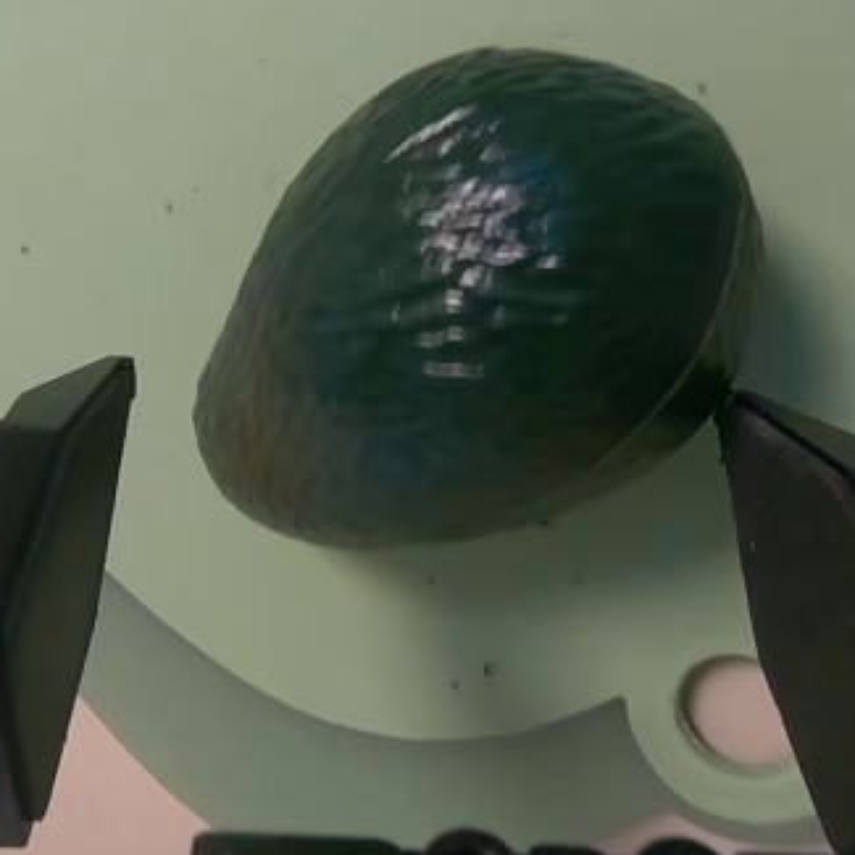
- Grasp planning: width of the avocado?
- roughly 6.3 cm
